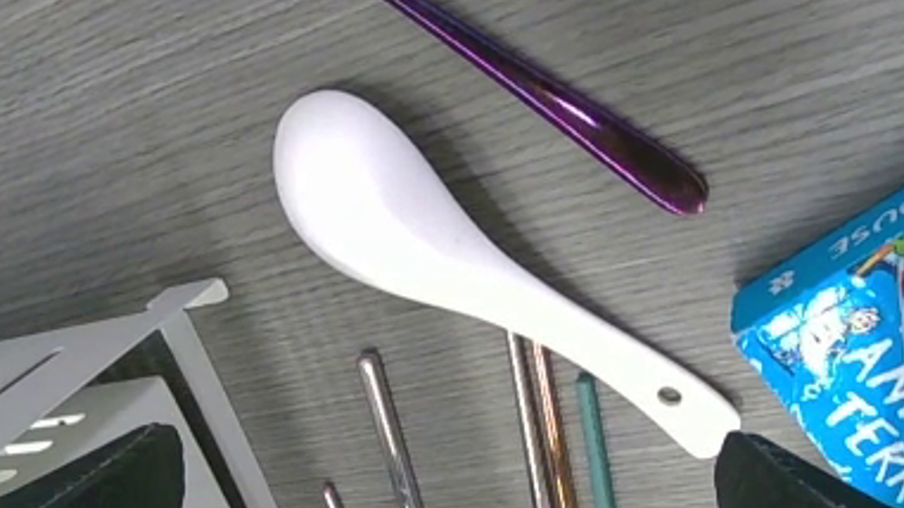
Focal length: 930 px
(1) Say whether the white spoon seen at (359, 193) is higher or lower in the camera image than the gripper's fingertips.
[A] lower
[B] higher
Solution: B
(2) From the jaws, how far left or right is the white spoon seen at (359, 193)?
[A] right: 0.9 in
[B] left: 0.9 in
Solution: B
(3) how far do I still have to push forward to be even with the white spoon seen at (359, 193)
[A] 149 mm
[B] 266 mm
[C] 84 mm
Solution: C
